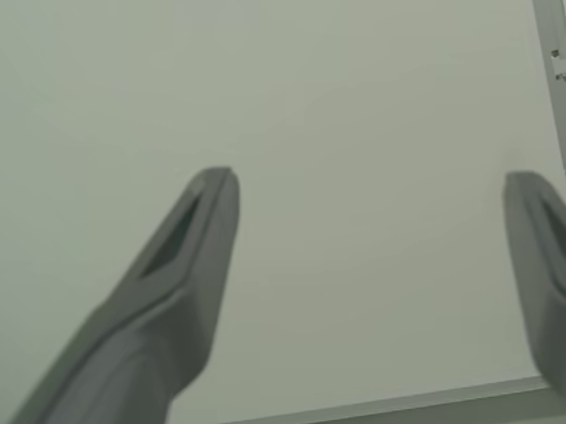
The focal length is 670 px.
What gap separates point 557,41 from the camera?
72.2cm

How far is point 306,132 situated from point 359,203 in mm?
112

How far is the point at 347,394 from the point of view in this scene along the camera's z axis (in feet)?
3.089

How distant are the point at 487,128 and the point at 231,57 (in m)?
0.321

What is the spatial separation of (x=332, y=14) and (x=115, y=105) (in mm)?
301

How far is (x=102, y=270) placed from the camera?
3.116ft

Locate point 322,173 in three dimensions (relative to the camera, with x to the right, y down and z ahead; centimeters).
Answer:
(5.0, -4.8, 83.7)

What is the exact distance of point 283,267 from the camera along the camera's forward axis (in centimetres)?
89.4

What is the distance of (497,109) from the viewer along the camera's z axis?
76.3 cm

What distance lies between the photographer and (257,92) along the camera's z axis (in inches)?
32.14

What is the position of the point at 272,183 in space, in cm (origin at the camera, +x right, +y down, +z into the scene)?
(-1.2, -3.7, 85.5)

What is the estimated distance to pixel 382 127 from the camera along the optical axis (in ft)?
2.622

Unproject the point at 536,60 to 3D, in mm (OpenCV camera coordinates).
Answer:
(292, -173, 734)

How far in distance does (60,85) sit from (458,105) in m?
0.501

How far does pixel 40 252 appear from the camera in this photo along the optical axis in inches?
37.86

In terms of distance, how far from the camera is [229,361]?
96.0 centimetres

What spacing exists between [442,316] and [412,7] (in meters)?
0.397
